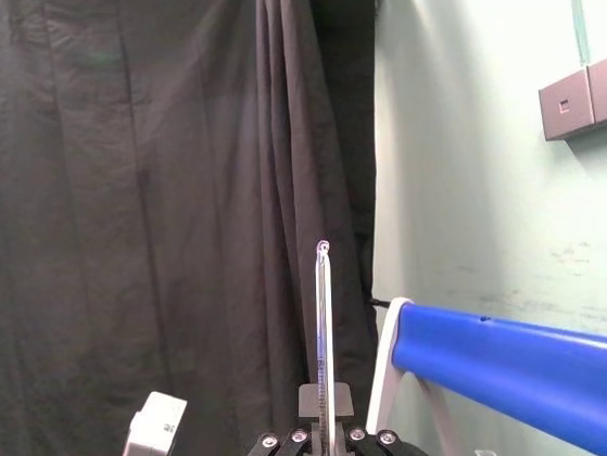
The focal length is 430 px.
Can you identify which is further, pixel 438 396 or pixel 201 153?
pixel 201 153

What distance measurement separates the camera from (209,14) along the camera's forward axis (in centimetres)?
117.4

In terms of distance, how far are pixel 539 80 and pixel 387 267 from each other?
0.714m

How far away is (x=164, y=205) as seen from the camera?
113.4cm

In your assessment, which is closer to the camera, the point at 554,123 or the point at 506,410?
the point at 506,410

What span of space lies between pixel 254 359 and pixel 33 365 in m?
0.577

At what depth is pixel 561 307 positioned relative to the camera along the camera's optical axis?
2.401ft

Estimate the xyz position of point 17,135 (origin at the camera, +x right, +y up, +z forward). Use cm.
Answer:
(-75.1, 24.4, 111.5)

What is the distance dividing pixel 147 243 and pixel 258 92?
487 millimetres

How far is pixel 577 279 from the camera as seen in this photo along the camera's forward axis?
2.293 feet

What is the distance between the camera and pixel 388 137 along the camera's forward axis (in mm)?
1267

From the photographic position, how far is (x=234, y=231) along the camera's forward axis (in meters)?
1.135

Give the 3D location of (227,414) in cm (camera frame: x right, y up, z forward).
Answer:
(-20.1, -49.3, 110.9)

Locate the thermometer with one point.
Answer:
[324,334]

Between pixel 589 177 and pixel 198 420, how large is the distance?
1029 millimetres

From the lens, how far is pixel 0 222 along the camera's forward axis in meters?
1.098

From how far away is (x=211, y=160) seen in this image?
1154 mm

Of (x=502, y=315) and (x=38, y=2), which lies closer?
(x=502, y=315)
